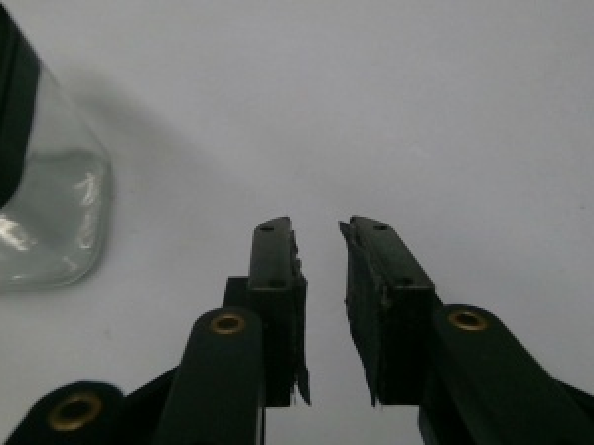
Q1. What depth would a depth sensor at the camera report for the surface at <0, 330> (cm)? Just the number.
A1. 17.3

Q2. Depth to the surface at <463, 382>, please. Measure in cm. Just the number.
A2. 6.3

Q3. At what distance from the camera does the surface at <406, 102> appear (cm)? Just the number.
A3. 22.5

Q4. Is the camera more than 47 centimetres away from the surface at <575, 291>?
A4. No.

Q5. Checking: how far is the surface at <575, 48> from my camera right now (cm)? Just the number.
A5. 24.4

